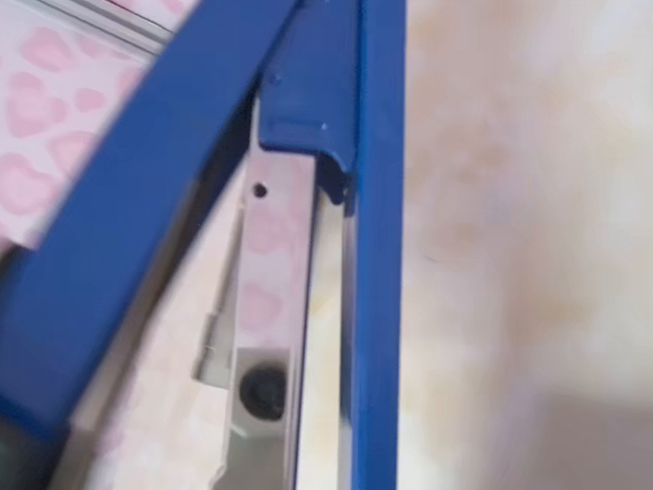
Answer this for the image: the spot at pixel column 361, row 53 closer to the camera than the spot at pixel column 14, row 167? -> yes
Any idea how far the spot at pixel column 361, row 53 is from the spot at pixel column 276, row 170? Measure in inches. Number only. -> 1.0
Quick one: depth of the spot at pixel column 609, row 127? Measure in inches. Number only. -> 4.8
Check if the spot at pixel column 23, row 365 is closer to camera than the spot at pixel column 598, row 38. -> yes
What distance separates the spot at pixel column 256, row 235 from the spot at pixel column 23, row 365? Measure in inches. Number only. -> 1.8
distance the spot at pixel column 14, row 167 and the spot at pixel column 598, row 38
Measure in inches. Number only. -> 28.2
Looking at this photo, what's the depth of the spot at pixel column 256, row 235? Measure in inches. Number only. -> 4.0
